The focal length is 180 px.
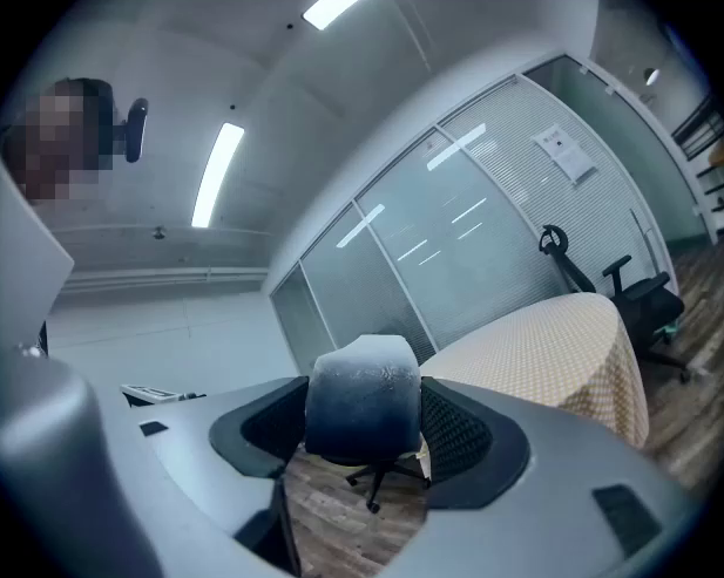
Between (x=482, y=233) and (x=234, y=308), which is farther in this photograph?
(x=234, y=308)

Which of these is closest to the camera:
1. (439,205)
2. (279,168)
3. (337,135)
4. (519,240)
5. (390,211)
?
(519,240)

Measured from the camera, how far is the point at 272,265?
2.680 meters

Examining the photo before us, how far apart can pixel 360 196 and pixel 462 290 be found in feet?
4.355

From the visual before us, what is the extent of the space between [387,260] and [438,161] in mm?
986

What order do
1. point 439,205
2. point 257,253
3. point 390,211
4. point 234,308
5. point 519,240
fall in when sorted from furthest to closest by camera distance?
point 257,253 > point 234,308 > point 390,211 > point 439,205 > point 519,240

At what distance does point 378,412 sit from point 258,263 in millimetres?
3340

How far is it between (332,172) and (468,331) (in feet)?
7.150

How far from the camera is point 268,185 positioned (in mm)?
2225

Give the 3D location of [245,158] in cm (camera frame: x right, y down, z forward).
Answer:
(-150.9, -170.5, 176.5)

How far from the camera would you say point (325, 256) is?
6.658ft

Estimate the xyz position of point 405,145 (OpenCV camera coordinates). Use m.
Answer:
(0.402, -1.331, 1.369)

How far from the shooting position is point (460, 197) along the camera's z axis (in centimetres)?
119.3

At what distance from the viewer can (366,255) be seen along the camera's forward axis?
67.80 inches

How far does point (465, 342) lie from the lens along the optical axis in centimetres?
98.3

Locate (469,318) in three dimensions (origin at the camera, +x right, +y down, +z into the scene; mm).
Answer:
(821, 221, 1221)

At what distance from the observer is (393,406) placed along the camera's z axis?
77 millimetres

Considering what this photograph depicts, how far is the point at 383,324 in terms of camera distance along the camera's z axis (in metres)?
1.664

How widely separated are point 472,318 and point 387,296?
2.429ft

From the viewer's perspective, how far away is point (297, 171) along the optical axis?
2.229m

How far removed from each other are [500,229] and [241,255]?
3.513 metres

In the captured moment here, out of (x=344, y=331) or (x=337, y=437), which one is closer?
(x=337, y=437)

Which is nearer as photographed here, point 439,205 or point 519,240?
point 519,240
